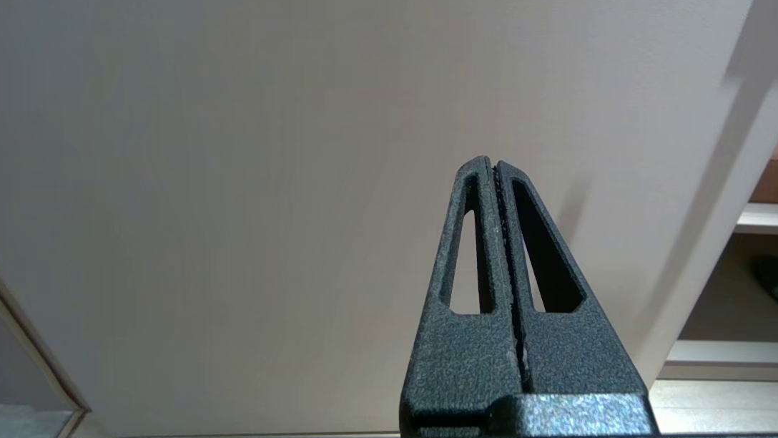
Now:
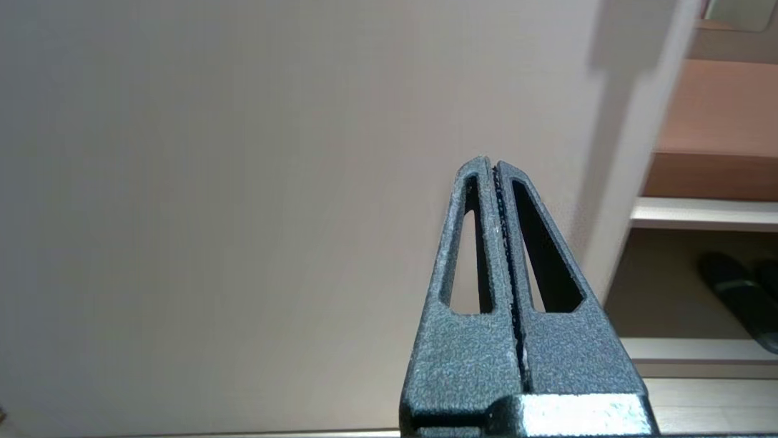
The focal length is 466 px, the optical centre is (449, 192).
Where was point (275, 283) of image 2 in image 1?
[381, 284]
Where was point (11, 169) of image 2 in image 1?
[143, 170]
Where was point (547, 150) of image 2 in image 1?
[670, 156]
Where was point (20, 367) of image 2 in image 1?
[115, 365]
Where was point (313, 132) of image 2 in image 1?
[447, 136]
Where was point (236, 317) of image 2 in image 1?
[336, 318]
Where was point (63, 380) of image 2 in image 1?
[154, 379]
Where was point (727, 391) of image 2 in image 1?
out of view
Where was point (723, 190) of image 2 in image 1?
out of view
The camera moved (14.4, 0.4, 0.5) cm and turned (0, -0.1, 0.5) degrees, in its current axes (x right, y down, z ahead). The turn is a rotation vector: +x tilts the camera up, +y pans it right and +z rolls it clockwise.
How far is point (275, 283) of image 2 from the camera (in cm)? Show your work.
Same point in image 1: (381, 284)
Lens distortion: small
Corrected for the turn = (381, 284) rotated by (0, 0.1, -0.5) degrees = (383, 285)
Disparity in x = 383 - 275 = 108 px
Pixels from centre = 383 - 449 = -66 px
Depth = (focal length · move right - pixels from centre · move ahead) / disparity = (466 · 14.4 - (-66) · 0.5) / 108 = (6710.4 - (-33)) / 108 = 6743.4 / 108 = 62.4 cm
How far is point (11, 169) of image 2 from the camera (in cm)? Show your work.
Same point in image 1: (143, 170)
Lens distortion: small
Corrected for the turn = (143, 170) rotated by (0, 0.1, -0.5) degrees = (144, 173)
Disparity in x = 144 - 11 = 133 px
Pixels from centre = 144 - 449 = -305 px
Depth = (focal length · move right - pixels from centre · move ahead) / disparity = (466 · 14.4 - (-305) · 0.5) / 133 = (6710.4 - (-152.5)) / 133 = 6862.9 / 133 = 51.6 cm
